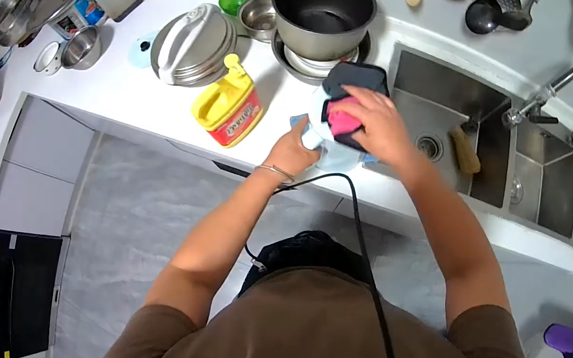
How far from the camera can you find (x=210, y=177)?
4.869ft

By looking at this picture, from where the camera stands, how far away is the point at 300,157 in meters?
0.483

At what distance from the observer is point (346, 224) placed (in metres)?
1.590

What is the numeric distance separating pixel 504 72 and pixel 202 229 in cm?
92.4

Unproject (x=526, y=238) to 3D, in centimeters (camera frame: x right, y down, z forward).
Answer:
(67.1, 16.2, 60.7)

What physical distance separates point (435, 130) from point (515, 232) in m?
0.468

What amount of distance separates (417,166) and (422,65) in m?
0.765

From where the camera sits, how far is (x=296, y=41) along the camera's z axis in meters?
0.619

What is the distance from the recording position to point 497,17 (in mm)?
482

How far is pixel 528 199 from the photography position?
31.90 inches

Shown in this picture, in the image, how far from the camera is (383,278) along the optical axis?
1293 millimetres

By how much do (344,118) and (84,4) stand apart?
1091 millimetres

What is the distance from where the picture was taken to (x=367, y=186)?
712 mm

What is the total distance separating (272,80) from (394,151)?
0.463 m

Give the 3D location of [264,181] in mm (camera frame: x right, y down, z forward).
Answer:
(-34, 4, 455)

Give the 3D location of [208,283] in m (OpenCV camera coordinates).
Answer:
(-0.111, 0.147, 0.386)

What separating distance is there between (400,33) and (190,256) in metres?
0.847

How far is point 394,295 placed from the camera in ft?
4.143
